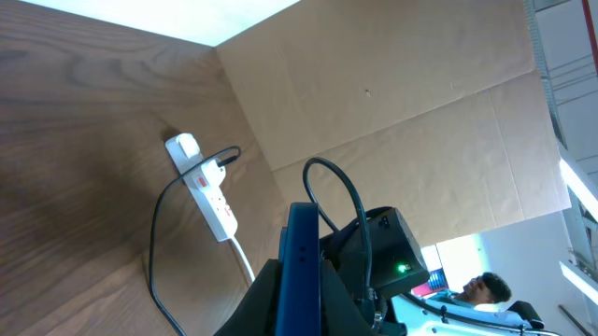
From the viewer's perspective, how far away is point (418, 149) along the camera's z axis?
0.859m

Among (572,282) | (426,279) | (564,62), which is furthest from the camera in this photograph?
(572,282)

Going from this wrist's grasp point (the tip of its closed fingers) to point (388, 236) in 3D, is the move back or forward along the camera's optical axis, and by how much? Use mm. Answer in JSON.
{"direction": "forward", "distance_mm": 147}

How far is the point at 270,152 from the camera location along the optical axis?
950 mm

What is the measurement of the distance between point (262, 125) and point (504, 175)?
0.706m

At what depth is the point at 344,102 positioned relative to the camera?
0.859 metres

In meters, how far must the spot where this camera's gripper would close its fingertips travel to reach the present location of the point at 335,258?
0.170

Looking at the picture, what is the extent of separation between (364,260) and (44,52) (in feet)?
1.446

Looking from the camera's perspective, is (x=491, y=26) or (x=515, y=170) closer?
(x=491, y=26)

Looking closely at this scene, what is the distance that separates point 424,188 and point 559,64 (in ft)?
8.076

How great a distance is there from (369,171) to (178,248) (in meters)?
0.601

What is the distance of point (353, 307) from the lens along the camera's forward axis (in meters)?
0.064

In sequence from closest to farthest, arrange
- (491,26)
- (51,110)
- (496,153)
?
(51,110) < (491,26) < (496,153)

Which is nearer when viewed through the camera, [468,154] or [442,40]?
[442,40]

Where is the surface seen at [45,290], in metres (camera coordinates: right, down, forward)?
(-0.237, 0.114, 0.278)

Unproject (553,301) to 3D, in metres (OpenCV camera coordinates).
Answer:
(2.860, 1.508, 3.406)

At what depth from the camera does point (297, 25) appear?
2.692 ft

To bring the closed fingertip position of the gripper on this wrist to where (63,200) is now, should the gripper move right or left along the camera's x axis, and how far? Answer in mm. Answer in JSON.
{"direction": "left", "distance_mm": 255}

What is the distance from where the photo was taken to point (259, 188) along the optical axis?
84.0cm

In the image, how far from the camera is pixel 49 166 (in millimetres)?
323

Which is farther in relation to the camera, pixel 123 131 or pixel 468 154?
pixel 468 154

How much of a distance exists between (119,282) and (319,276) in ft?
1.190

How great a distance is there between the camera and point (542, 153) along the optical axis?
798 mm

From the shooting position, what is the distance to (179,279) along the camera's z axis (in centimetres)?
43.9

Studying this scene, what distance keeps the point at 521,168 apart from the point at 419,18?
49.1cm

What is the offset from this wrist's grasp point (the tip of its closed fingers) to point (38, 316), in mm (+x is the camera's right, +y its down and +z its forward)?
(-232, 98, 171)

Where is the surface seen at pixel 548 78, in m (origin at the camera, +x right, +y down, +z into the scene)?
(2.025, -0.734, 2.464)
